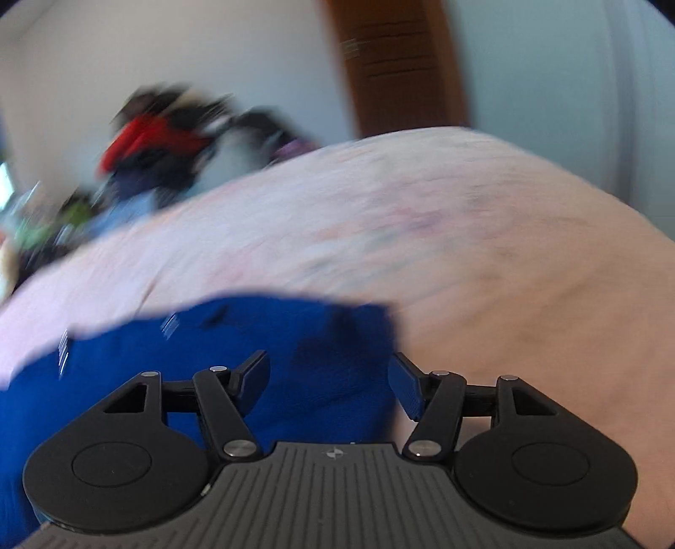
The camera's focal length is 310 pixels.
is point column 259, row 311 nearer to camera compared to point column 263, row 80
Reply YES or NO.
YES
How far back from the lens is point column 421, row 479? Tell me briefly.
Somewhere near 4.7 cm.
Distance of point column 331, row 63 from the lens? Tell me briefly.
Around 186.1 cm.
By how much does the camera's distance to point column 409, row 191 exceed its distance to point column 372, row 277? Tell me briefly.
Just about 11.1 cm.
Find the real distance, not the image one, between point column 421, row 479 and point column 259, row 311. Answer in a sentence.
I'd say 19.5 cm.
So is point column 209, row 410 further from the camera than 4 cm, would you say? Reply YES or NO.
YES
distance point column 263, row 80 and point column 372, row 277
Tell me briefly.
Close to 223.4 cm.
